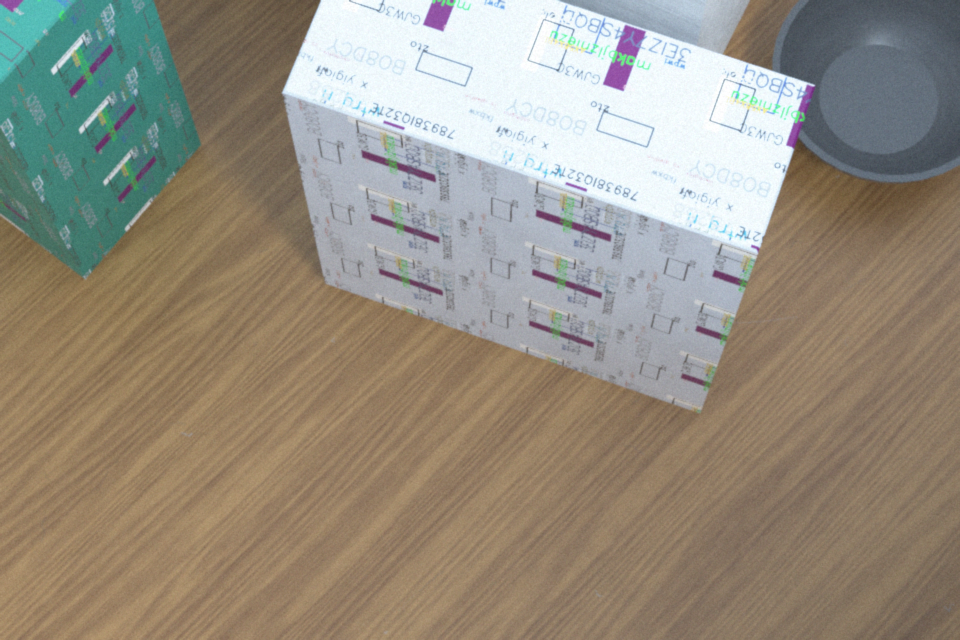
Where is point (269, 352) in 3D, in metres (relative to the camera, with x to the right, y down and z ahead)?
(-0.085, 0.013, 0.888)

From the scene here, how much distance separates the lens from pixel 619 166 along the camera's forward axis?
70.0cm

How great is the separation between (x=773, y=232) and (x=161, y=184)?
9.88 inches

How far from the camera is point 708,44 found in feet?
2.797

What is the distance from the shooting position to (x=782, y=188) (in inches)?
35.76

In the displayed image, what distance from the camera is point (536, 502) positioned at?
869 mm

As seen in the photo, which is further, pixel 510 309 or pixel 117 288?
pixel 117 288

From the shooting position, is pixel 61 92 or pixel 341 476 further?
pixel 341 476

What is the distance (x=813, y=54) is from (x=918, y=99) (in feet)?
0.155

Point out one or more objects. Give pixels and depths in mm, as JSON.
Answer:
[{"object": "bowl", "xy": [877, 84], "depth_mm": 918}]

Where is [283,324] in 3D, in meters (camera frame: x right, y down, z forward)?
(-0.079, 0.002, 0.892)

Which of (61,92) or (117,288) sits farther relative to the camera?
(117,288)

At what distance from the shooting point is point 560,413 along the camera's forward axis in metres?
0.880

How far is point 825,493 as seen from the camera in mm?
870

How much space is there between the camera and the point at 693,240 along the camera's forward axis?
0.702 metres

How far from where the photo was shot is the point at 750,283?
89.6 cm

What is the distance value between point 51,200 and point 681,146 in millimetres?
251

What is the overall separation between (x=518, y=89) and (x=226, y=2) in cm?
26.3
